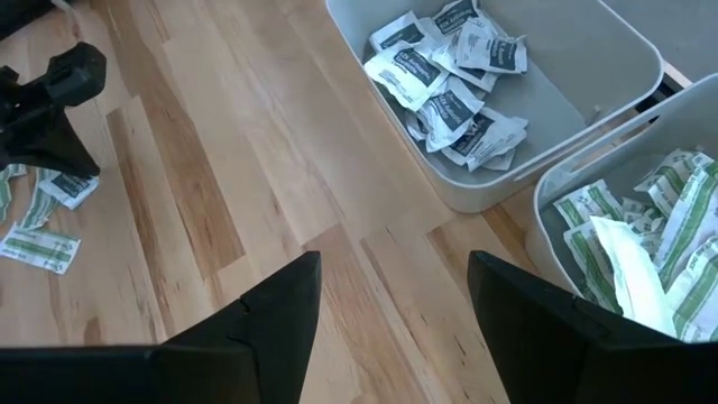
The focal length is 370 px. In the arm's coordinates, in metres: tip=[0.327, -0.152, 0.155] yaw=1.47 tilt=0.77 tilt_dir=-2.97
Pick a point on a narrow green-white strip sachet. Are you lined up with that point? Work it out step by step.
Narrow green-white strip sachet: pixel (43, 248)
Where the gripper would land, going straight down: (438, 311)
Error right in the image ≈ -0.372 m
Error up in the image ≈ 0.061 m
Image right, in the arm's axes = (cos(yaw), sin(yaw)) = (cos(1.47), sin(1.47)) = (0.101, 0.995)
Image up, in the arm's axes = (-sin(yaw), cos(yaw)) = (-0.995, 0.101)
Move = error right × image right + error up × image up = -0.372 × (0.101, 0.995) + 0.061 × (-0.995, 0.101) = (-0.098, -0.364) m
New position = tip + move = (0.327, -0.152) + (-0.098, -0.364) = (0.229, -0.516) m
Length of the move = √((-0.098)² + (-0.364)²) = 0.377 m
Lined up (within 0.02 m)? 0.377 ≥ 0.02, so no
